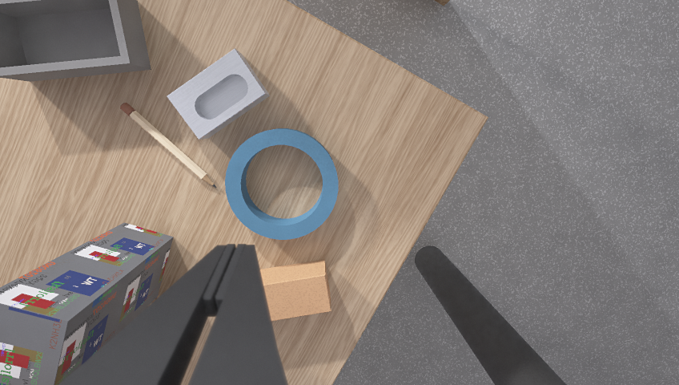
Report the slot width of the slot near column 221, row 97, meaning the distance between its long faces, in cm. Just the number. 2
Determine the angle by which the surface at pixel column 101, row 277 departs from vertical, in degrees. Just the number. 0
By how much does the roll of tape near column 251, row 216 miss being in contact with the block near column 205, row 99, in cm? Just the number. 2
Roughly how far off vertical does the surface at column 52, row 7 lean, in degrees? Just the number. 0
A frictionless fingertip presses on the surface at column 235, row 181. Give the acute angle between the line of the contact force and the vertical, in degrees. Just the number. 0
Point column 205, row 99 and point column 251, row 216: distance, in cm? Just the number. 11
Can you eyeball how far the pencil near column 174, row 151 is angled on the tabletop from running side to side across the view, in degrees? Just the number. 45
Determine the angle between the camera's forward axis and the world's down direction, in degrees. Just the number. 12
